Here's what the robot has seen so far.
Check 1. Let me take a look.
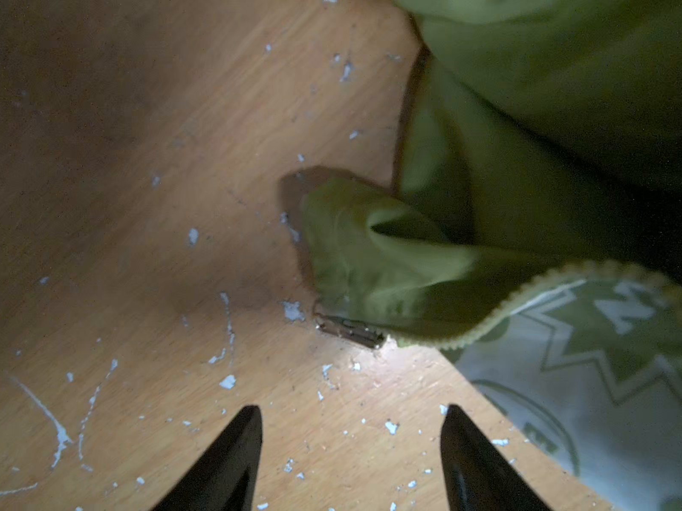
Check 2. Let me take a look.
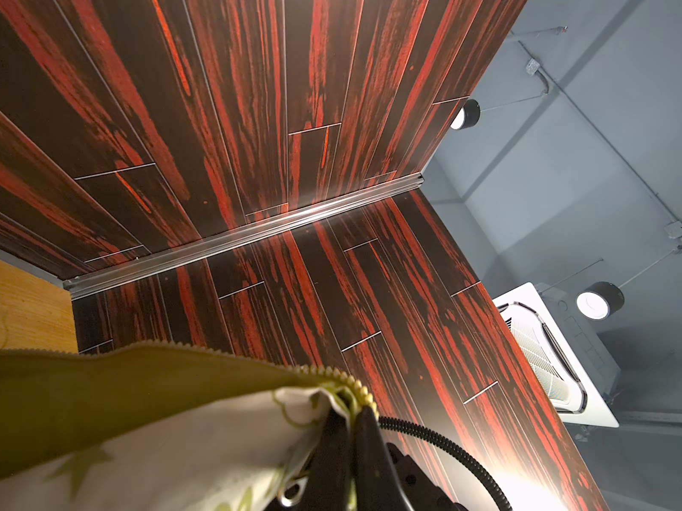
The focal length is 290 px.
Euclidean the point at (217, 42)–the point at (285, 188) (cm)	33.7
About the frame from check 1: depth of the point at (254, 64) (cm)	10.9
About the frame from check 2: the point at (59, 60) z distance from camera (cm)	32.1
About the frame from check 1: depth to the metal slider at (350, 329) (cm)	12.8
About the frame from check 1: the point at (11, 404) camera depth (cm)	15.2
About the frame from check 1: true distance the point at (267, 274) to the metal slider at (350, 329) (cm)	4.4
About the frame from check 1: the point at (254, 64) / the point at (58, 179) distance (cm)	9.3
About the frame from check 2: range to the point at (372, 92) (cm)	54.4
